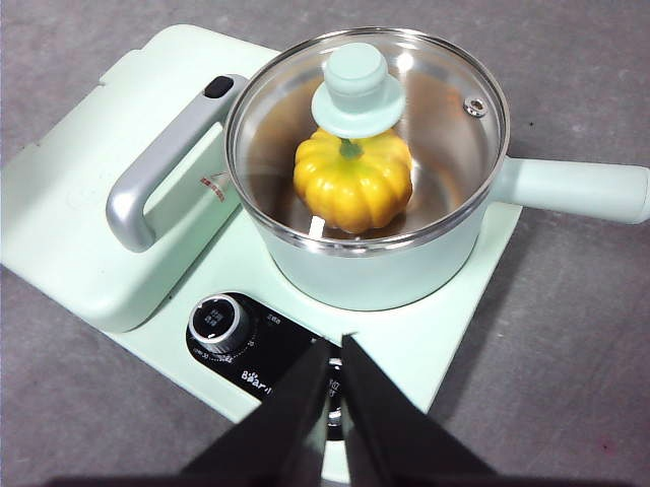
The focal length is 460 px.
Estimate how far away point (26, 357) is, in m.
0.372
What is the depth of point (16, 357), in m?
0.373
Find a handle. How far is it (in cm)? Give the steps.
Position in the image: (152, 166)
Edge pixels: (118, 240), (208, 84)
Span in the image = √((208 − 118)² + (240 − 84)²) = 180 px
Real span ≈ 12.1 cm
Depth = focal length × real span / span in the image = 460 × 12.1 / 180 = 30.9 cm
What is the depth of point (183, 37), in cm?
41.1
